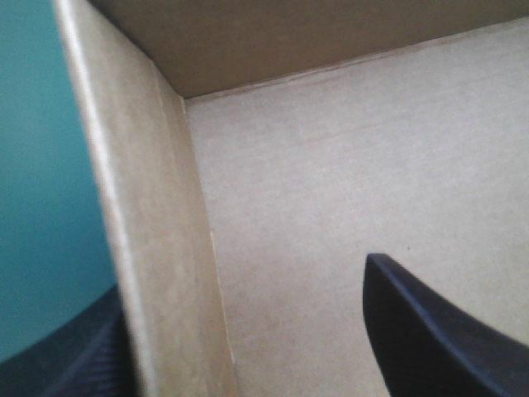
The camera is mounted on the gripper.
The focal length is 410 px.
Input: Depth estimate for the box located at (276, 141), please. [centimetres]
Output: 18.9 cm
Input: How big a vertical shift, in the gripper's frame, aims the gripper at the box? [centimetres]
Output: 2.1 cm up
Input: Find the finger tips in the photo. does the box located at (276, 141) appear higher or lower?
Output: higher
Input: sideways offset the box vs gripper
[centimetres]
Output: 0.6 cm right
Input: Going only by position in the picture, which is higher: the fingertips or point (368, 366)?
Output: the fingertips
